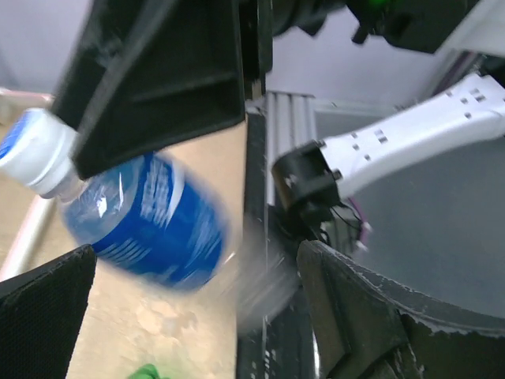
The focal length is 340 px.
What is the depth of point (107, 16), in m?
0.15
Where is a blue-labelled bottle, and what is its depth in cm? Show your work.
Position in the image: (142, 212)
Edges: (12, 126), (222, 266)
Size in the image = sqrt((222 - 12)^2 + (266 - 126)^2) = 252 px
Real size: about 12.1 cm
Distance = focal length * real size / size in the image = 340 * 12.1 / 252 = 16.3 cm
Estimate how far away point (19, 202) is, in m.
0.53
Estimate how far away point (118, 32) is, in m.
0.16
